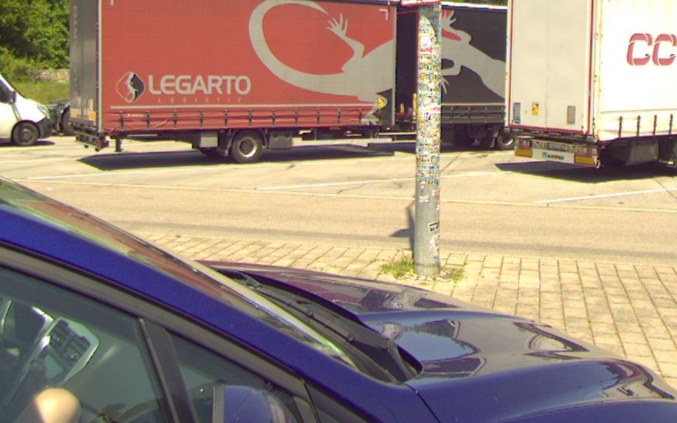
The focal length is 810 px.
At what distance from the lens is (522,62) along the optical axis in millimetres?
17265

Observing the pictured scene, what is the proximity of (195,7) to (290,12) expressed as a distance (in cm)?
244

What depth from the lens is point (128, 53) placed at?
56.6ft

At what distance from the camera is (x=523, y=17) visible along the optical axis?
1709 cm

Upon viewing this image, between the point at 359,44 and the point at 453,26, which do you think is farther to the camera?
the point at 453,26

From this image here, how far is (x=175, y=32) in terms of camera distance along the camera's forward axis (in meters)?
17.7

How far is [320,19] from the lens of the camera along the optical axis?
19617 mm

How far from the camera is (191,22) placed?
1788cm

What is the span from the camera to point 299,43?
1942 centimetres

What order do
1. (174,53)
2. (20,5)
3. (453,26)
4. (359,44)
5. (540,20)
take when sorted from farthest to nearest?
(20,5) → (453,26) → (359,44) → (174,53) → (540,20)

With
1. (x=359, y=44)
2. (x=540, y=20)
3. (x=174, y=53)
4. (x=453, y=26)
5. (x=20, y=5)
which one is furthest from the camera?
(x=20, y=5)

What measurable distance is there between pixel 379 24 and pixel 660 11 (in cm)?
697

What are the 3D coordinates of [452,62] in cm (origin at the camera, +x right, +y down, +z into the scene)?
(309, -390, 2189)

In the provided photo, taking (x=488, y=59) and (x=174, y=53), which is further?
(x=488, y=59)

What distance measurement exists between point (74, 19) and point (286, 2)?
16.2ft

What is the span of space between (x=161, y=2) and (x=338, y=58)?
4.77 m

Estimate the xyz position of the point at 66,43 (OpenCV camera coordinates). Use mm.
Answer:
(-6502, -3847, 18867)

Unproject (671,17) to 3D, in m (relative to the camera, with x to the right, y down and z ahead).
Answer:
(6.95, -3.89, 16.72)

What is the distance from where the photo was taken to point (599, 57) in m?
15.8

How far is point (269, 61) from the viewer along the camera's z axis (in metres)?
19.1

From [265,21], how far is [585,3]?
24.3ft

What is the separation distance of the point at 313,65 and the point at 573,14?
21.5 feet

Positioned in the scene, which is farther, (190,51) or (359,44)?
(359,44)
